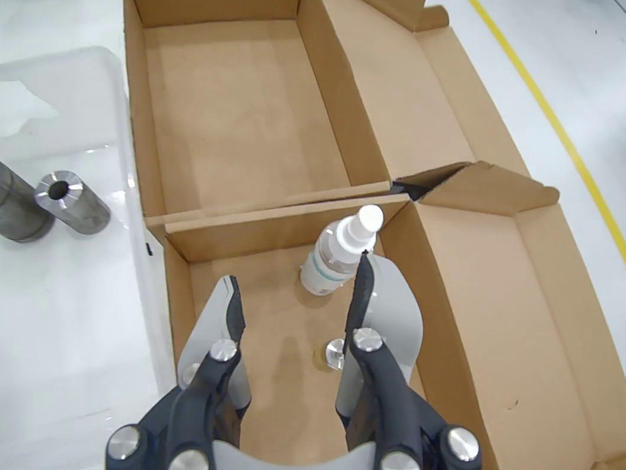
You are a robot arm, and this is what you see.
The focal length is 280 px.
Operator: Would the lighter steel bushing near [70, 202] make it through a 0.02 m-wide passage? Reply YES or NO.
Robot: NO
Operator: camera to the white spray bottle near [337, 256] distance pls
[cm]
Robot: around 19.1 cm
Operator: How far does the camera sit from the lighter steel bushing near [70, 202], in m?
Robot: around 0.227 m
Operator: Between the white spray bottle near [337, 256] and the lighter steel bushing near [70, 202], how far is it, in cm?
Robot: around 22.4 cm
